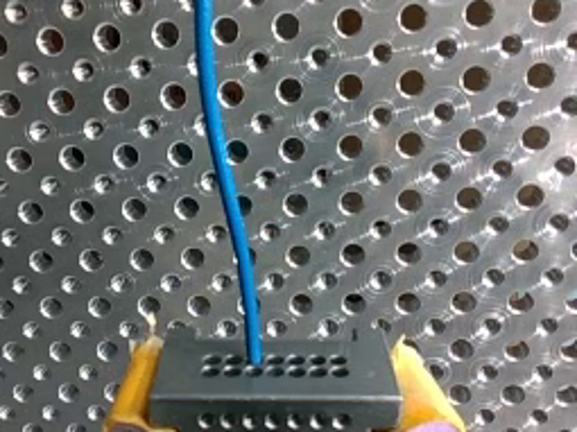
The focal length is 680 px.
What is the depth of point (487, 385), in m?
0.27
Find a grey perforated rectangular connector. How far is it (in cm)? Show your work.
Position in the image: (320, 392)
Endpoints: (157, 382), (394, 382)
Span in the image = 394 - 157 = 237 px
Actual span ~ 3.9 cm
Depth = focal length * actual span / span in the image = 680 * 3.9 / 237 = 11.2 cm
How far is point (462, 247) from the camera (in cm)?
24.8
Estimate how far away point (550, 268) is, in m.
0.24
